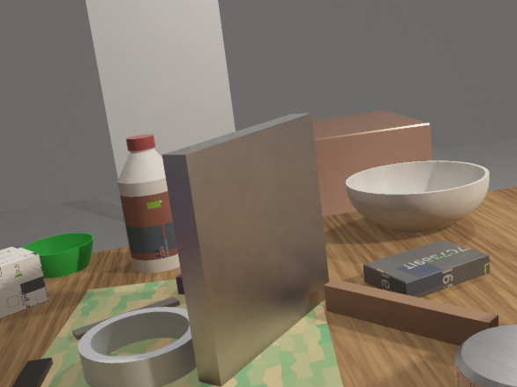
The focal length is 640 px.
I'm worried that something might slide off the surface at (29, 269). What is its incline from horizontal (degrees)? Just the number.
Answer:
90
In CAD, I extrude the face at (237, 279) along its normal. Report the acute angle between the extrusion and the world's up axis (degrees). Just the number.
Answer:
90
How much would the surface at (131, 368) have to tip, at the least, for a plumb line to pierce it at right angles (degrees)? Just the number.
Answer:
90
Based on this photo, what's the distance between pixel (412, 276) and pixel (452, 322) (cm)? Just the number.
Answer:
9.5
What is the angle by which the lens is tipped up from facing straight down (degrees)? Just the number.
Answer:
77
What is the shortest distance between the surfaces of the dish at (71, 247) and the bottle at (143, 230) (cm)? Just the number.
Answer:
5.0
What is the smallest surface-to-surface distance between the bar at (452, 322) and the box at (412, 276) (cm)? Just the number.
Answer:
3.2
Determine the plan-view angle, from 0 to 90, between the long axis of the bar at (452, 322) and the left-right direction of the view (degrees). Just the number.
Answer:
45
